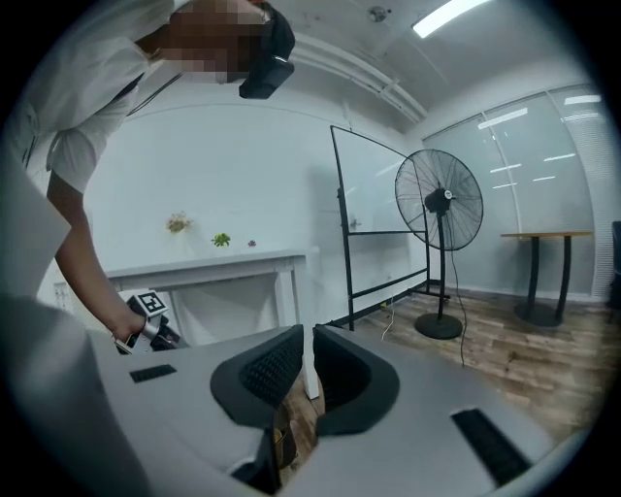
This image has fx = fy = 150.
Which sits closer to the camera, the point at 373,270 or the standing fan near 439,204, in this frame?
the standing fan near 439,204
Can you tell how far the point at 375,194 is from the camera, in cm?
111.4 centimeters
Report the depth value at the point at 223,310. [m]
0.905 meters
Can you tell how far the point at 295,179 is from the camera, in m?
1.166 meters
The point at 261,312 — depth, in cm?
101.8 centimeters
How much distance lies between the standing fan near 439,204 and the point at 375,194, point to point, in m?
0.514 meters
